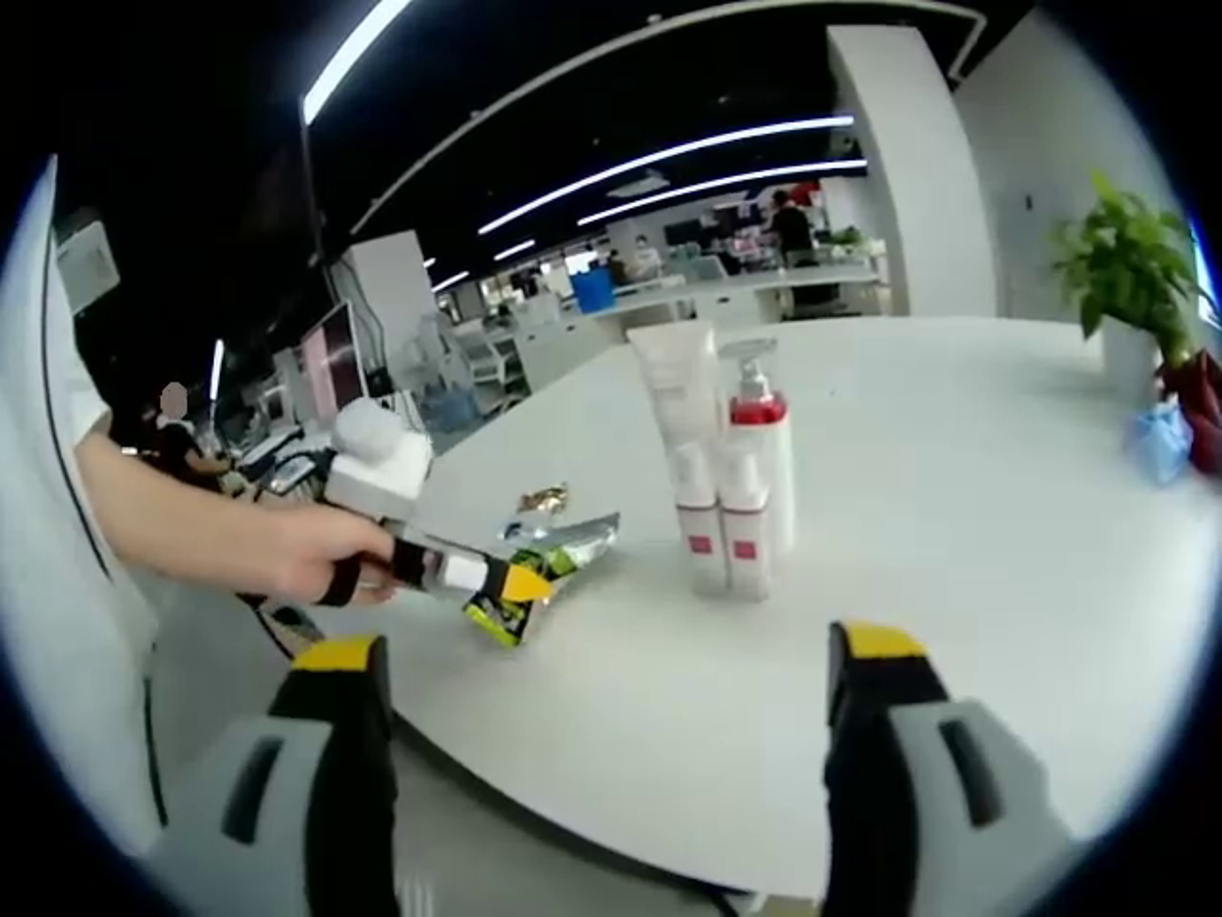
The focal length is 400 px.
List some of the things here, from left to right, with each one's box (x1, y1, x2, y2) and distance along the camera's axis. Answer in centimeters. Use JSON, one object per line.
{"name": "computer monitor", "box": [302, 302, 367, 422], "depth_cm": 70.4}
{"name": "office chair", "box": [443, 319, 523, 418], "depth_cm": 361.2}
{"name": "gold candy wrapper", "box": [464, 514, 621, 648], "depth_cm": 32.2}
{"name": "gold candy wrapper", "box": [517, 483, 569, 514], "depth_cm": 48.7}
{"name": "blue storage box", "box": [571, 267, 615, 313], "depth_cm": 300.9}
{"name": "white squeeze tube", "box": [628, 321, 722, 449], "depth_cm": 26.3}
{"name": "computer monitor", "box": [664, 220, 703, 246], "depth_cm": 462.2}
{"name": "white squeeze tube", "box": [670, 441, 727, 596], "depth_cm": 24.4}
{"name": "office chair", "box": [689, 254, 727, 283], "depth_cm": 333.1}

